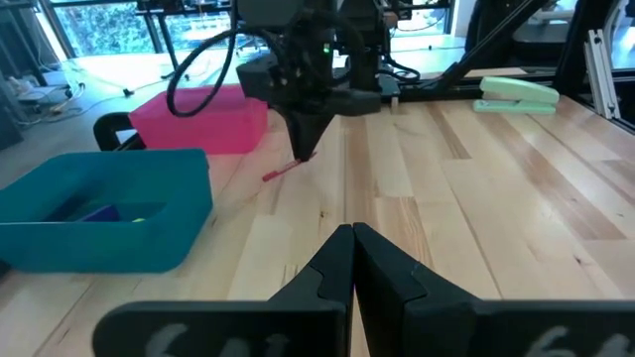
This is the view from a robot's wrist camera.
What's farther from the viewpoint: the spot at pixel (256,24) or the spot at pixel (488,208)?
the spot at pixel (488,208)

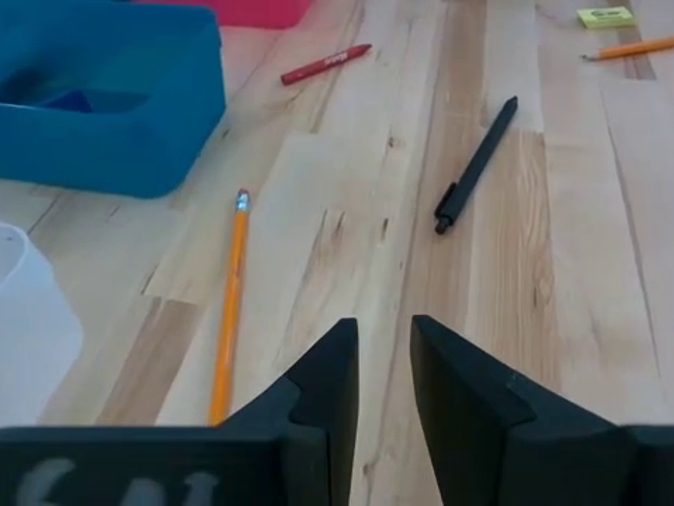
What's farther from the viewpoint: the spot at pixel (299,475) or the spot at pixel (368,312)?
the spot at pixel (368,312)

